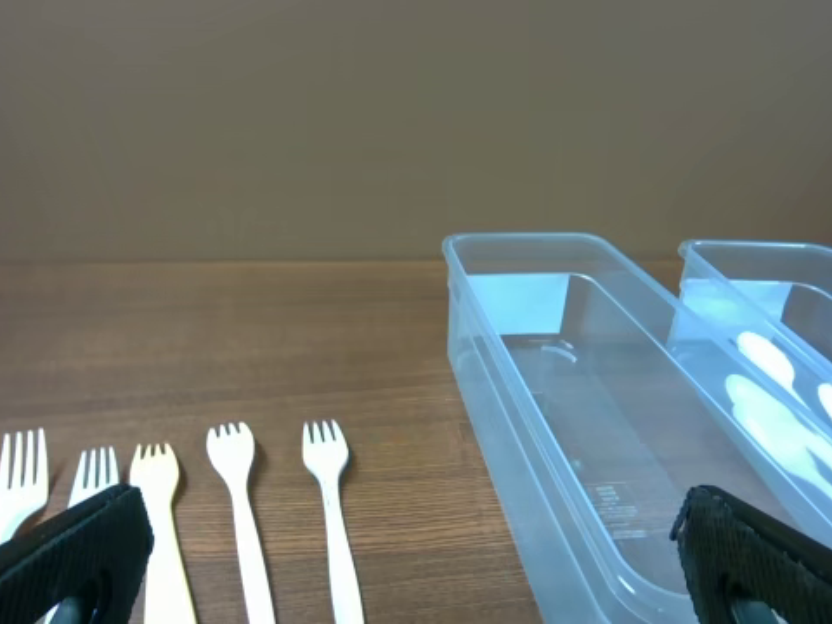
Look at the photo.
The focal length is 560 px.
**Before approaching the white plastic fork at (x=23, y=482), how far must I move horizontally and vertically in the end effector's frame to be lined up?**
It's 232 mm left and 161 mm down.

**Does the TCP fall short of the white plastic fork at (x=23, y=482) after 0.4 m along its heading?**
No

